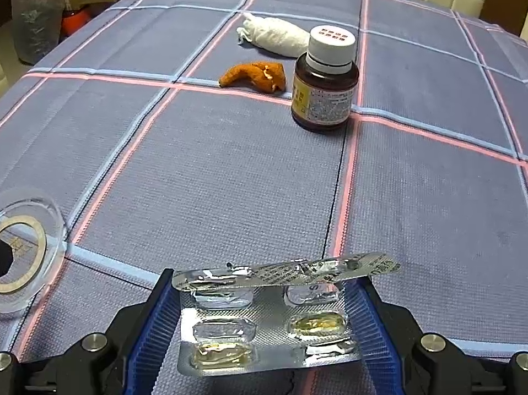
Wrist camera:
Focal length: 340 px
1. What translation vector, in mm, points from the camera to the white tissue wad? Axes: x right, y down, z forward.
(10, -147, 287)
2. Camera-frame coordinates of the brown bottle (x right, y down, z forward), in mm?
(40, -77, 206)
